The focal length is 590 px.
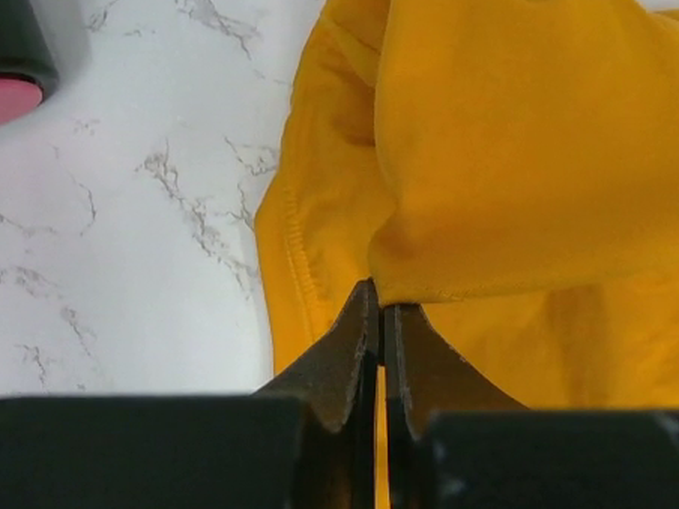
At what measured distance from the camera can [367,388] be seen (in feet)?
0.286

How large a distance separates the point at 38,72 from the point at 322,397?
0.232m

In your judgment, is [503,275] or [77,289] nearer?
[503,275]

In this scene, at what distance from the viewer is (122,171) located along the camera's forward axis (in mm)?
284

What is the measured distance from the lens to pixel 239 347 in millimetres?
282

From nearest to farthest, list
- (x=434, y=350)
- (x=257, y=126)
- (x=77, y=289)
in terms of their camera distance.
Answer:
(x=434, y=350), (x=257, y=126), (x=77, y=289)

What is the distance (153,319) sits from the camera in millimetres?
288

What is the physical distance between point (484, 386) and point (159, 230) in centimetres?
22.8

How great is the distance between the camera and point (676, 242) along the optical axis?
0.142m

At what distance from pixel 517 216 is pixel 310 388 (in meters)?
0.090

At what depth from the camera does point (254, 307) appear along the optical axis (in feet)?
0.915

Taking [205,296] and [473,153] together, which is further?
[205,296]

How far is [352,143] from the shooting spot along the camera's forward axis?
0.246 meters

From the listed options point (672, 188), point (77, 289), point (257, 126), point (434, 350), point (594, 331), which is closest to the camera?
point (434, 350)

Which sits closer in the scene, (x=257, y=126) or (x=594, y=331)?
(x=594, y=331)

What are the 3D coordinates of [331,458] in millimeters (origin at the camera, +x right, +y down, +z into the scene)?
(-1, 16, 47)

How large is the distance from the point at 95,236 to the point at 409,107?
0.190 metres

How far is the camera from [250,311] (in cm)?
27.9

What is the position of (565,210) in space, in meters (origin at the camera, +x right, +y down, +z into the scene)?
(0.060, -0.011, 0.151)

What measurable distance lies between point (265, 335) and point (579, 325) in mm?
141

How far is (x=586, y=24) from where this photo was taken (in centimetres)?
15.4

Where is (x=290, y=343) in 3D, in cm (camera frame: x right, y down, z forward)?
(-2.1, 4.0, 27.1)

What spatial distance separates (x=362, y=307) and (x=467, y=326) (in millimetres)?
142
